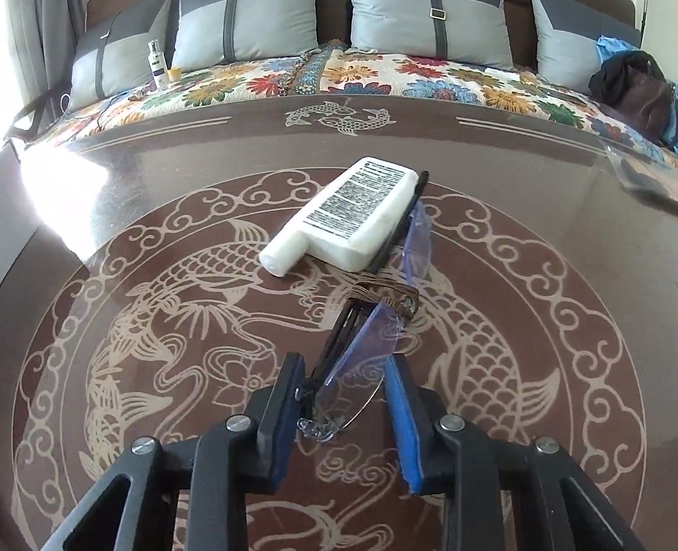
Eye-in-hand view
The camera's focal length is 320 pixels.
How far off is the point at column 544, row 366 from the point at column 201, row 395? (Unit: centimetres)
15.8
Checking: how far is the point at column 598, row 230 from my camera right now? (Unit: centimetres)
18.6
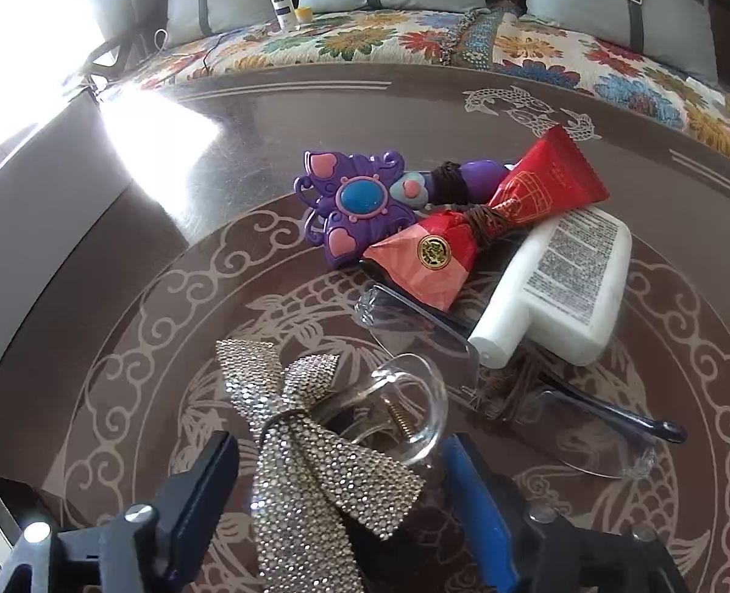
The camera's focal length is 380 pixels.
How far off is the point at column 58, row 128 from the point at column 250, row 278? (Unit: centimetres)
21.3
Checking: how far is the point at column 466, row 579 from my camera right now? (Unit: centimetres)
9.5
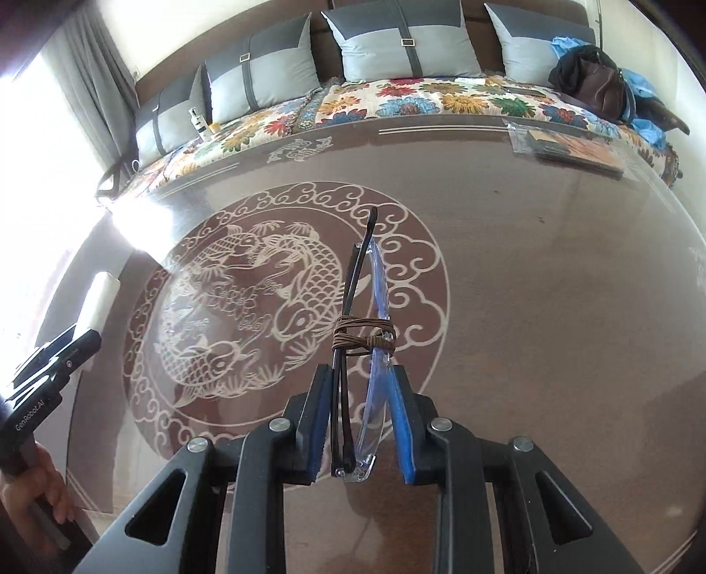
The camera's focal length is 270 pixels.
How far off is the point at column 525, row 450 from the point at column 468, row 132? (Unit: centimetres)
40.4
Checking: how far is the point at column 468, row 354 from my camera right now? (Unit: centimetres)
16.2
